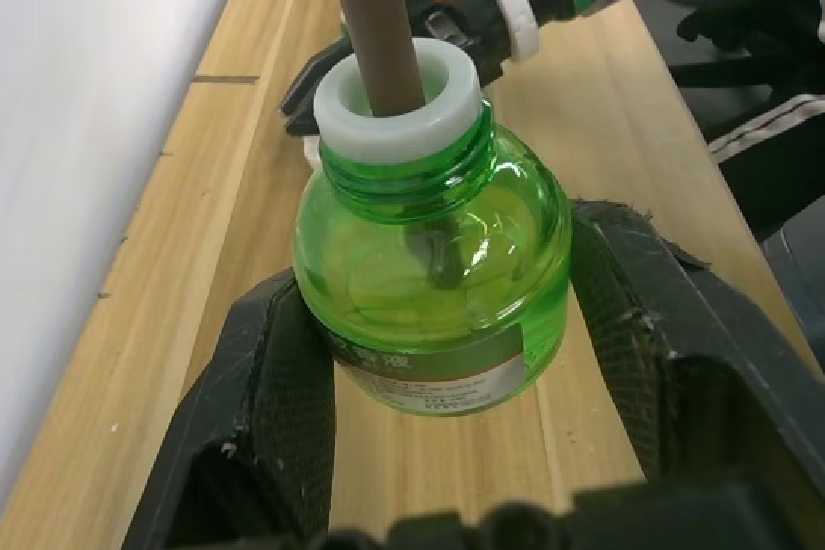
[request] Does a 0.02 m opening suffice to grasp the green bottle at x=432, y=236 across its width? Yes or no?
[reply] no
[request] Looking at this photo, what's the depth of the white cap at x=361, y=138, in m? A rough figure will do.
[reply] approximately 0.07 m
